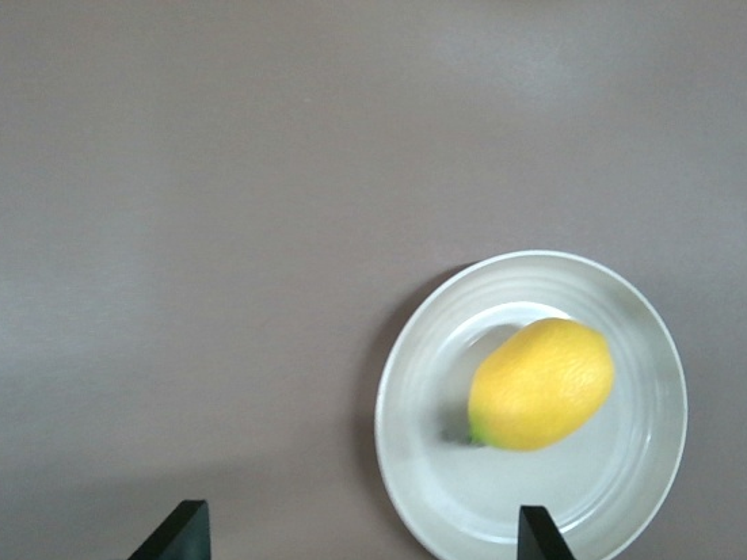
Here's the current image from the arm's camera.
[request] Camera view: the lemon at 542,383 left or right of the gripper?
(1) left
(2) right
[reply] (2) right
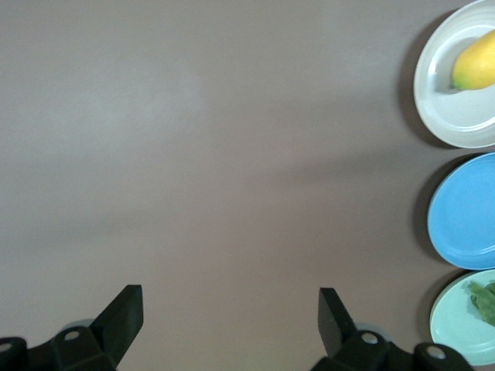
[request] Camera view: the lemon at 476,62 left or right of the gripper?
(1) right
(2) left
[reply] (1) right
